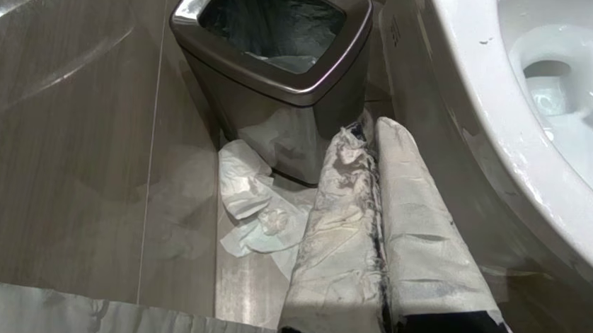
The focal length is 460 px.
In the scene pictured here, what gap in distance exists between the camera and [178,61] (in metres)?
0.627

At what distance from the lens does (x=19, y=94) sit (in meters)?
0.306

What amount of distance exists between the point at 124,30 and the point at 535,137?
1.268 ft

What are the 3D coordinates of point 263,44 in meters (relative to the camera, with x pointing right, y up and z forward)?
(-0.048, 0.181, 0.696)

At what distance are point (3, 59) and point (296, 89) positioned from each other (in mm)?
275

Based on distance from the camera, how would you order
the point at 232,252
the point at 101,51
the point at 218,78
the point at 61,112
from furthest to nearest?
1. the point at 232,252
2. the point at 218,78
3. the point at 101,51
4. the point at 61,112

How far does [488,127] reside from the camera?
0.332 meters

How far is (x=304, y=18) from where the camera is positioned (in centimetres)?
62.1

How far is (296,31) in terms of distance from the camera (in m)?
0.654

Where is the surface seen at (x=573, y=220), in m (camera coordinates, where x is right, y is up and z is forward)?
(0.185, -0.036, 0.300)

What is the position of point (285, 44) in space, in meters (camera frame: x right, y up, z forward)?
(-0.015, 0.180, 0.685)

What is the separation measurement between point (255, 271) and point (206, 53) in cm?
35.6

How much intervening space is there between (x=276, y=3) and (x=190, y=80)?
0.536ft

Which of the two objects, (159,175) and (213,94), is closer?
(159,175)

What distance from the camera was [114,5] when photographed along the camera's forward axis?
1.480ft

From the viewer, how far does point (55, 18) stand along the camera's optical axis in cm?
35.1

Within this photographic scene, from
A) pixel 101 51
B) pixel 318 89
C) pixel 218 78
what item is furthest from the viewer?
pixel 218 78

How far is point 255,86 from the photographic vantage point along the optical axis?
529 millimetres

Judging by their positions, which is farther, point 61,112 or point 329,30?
point 329,30

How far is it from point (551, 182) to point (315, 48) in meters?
0.414

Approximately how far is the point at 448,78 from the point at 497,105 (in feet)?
0.171

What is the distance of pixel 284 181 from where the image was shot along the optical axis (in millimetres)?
785

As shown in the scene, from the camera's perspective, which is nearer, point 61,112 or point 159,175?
point 61,112
